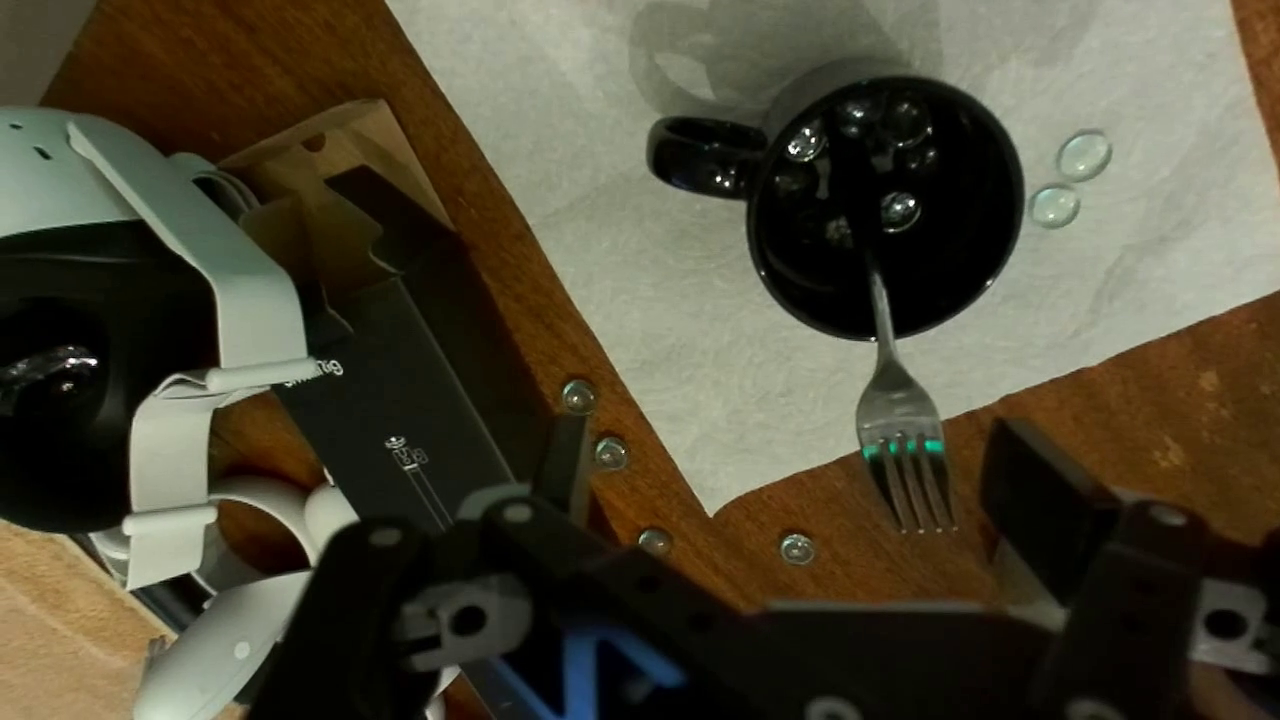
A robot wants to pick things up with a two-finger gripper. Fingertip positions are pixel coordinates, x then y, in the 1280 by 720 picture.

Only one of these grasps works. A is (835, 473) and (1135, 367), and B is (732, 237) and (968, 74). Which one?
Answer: B

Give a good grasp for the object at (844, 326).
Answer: [[744, 260], [949, 62]]

